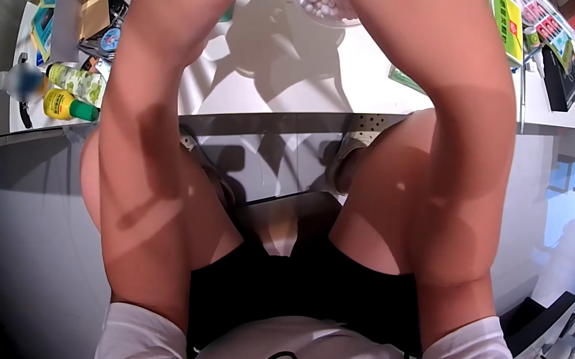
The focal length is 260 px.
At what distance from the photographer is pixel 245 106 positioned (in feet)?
0.847

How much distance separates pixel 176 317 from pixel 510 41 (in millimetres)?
438

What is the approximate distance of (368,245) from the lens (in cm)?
26.5

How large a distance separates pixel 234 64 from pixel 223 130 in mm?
758

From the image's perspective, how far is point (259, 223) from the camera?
48.6 centimetres

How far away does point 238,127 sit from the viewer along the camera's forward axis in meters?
0.999

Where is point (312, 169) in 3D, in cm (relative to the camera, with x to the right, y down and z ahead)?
(6.4, -2.7, 66.4)

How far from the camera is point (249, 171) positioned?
25.56 inches

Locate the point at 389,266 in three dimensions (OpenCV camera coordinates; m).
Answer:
(0.105, 0.096, 0.253)

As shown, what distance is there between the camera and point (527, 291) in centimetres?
99.4

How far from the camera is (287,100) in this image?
0.852ft

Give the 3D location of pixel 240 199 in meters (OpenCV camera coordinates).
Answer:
(-0.119, 0.051, 0.647)

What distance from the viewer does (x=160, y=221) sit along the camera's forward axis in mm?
155

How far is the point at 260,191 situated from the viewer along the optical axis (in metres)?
0.663
